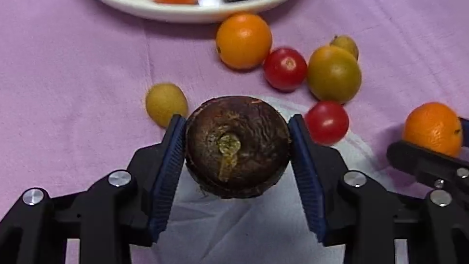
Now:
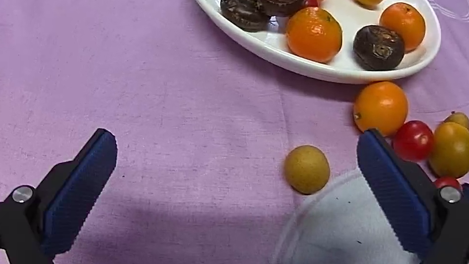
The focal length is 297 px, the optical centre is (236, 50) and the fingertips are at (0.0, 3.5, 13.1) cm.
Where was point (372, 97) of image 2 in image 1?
[229, 29]
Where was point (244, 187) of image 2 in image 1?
[114, 129]
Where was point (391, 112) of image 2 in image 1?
[249, 41]
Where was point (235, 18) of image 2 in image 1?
out of view
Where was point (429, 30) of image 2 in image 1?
out of view
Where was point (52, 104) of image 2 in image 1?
out of view
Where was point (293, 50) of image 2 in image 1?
[156, 0]
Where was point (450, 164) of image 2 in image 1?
[328, 88]
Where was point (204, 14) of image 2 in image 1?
out of view
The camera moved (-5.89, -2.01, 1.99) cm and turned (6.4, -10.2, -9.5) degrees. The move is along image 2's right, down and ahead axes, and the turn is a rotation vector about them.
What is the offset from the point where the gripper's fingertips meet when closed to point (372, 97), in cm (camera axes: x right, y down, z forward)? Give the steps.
Match in image 1: (229, 29)
Lens distortion: too large to triangulate
Estimated depth ≈ 17.6 cm
Right of the camera ≈ 8.8 cm
Down from the camera ≈ 3.1 cm
Offset = (right, down, depth) - fingertips = (8.8, 3.1, 17.6) - (0.0, 3.5, 13.1) = (8.8, -0.4, 4.5) cm
Between the fingers? no
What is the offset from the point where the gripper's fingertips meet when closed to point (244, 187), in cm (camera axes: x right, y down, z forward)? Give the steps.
Match in image 1: (114, 129)
Lens distortion: too large to triangulate
Estimated depth ≈ 15.5 cm
Right of the camera ≈ 0.5 cm
Down from the camera ≈ 7.8 cm
Offset = (right, down, depth) - fingertips = (0.5, 7.8, 15.5) - (0.0, 3.5, 13.1) = (0.5, 4.3, 2.4) cm
Between the fingers? no
